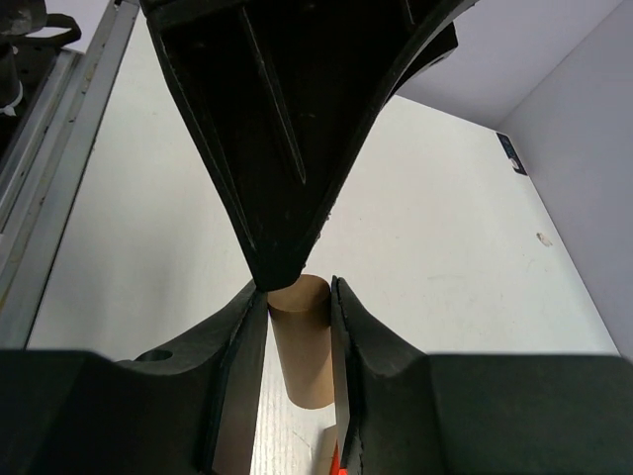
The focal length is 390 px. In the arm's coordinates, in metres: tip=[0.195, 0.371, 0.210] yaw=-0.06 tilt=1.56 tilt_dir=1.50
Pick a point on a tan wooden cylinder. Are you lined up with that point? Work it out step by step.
Tan wooden cylinder: pixel (302, 357)
Where the gripper would land, going straight down: (300, 286)
Error right in the image ≈ 0.006 m
Error up in the image ≈ -0.024 m
Image right, in the arm's axes = (cos(yaw), sin(yaw)) = (cos(-0.06), sin(-0.06)) = (0.998, -0.060)
Image up, in the arm's axes = (-sin(yaw), cos(yaw)) = (0.060, 0.998)
Move = error right × image right + error up × image up = 0.006 × (0.998, -0.060) + (-0.024) × (0.060, 0.998) = (0.005, -0.024) m
New position = tip + move = (0.195, 0.371) + (0.005, -0.024) = (0.200, 0.347) m
Length of the move = √(0.005² + (-0.024)²) = 0.025 m
Lined up (within 0.02 m)? 0.025 ≥ 0.02, so no
